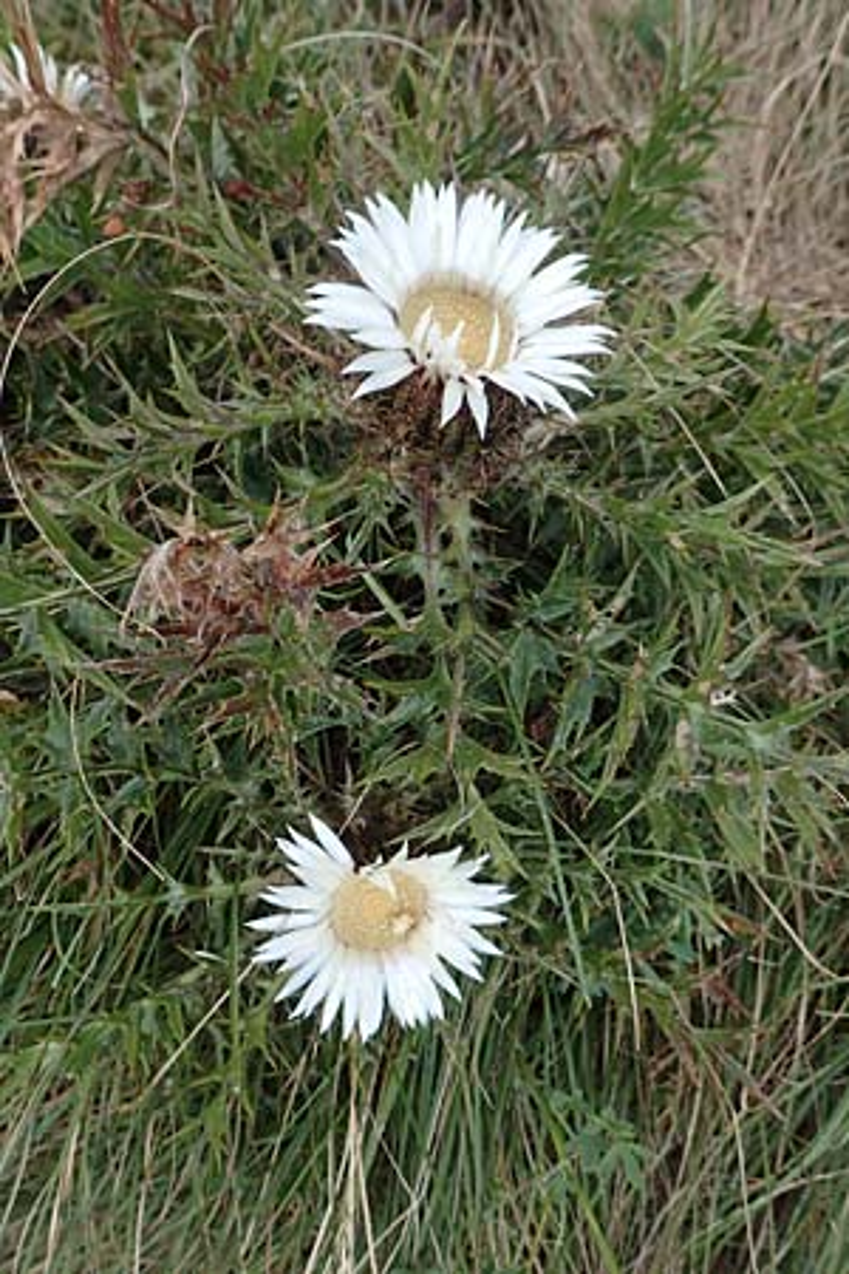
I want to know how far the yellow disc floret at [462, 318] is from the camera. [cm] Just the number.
65.9
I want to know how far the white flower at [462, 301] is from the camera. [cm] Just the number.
66.8
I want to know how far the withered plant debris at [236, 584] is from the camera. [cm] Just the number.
62.5
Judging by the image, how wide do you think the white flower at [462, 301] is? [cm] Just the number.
7.6
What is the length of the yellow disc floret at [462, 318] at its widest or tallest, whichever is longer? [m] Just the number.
0.030
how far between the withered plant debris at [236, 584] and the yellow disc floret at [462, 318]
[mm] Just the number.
97
